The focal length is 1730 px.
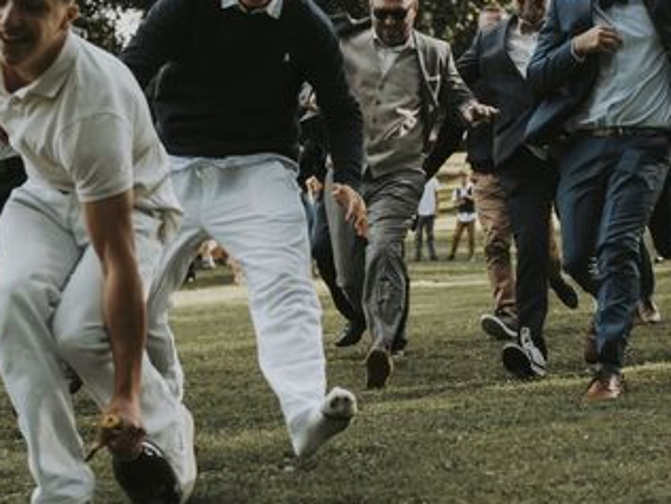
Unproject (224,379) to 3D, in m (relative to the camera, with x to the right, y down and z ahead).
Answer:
(-0.65, 0.75, 10.20)

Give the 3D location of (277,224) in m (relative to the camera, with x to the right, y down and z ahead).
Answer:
(-0.21, -0.10, 6.24)

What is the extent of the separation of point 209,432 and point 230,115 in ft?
6.20

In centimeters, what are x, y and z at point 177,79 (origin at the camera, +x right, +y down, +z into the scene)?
(-59, -64, 645)

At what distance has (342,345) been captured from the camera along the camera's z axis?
12.1 m

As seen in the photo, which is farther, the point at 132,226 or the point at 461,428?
the point at 461,428

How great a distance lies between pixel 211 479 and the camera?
6.37 metres

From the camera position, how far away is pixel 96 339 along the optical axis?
5.25m

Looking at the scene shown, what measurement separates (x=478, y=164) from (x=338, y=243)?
1244 mm

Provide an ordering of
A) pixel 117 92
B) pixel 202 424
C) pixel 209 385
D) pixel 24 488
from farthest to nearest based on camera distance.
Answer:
pixel 209 385 → pixel 202 424 → pixel 24 488 → pixel 117 92

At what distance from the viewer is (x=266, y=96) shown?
253 inches

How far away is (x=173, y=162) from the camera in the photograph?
6.47 meters

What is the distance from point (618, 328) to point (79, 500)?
12.2 ft

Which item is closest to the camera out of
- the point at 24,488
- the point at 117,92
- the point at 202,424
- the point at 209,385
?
the point at 117,92

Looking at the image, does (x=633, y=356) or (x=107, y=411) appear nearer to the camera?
(x=107, y=411)

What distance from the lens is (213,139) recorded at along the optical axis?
6.42 meters

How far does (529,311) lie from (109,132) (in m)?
5.21

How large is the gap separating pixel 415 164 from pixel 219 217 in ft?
12.6

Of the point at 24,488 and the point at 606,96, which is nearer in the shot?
the point at 24,488

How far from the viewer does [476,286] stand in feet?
65.1

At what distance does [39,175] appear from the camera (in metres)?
5.39

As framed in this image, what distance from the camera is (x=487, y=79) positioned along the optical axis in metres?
10.9

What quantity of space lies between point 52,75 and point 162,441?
1.28 m
